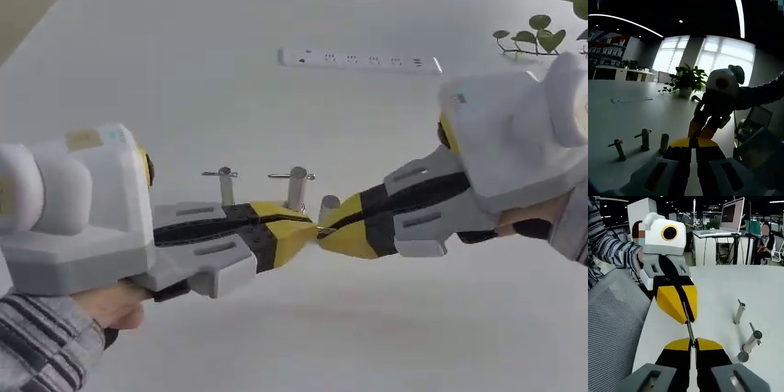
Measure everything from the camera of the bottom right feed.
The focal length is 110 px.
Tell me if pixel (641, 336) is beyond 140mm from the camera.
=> Yes.
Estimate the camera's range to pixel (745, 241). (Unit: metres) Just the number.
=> 1.542
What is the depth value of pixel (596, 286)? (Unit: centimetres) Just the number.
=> 20.1
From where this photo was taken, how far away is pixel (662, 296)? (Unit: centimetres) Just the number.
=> 11.9
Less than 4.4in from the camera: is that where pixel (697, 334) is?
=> No.
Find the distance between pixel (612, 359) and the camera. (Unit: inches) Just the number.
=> 6.4
